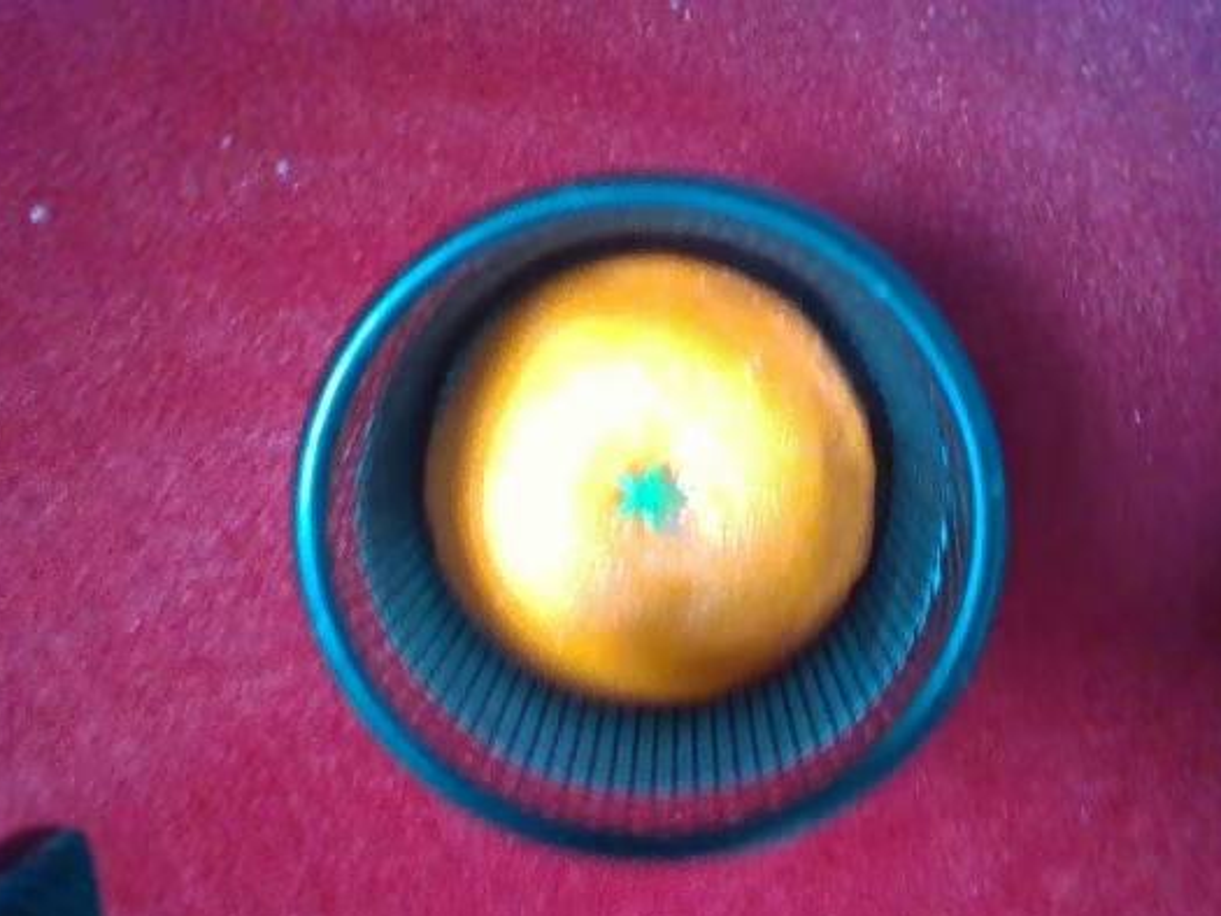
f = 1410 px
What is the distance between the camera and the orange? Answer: It's about 8.2 inches away.
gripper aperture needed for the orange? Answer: Somewhere near 2.7 inches.
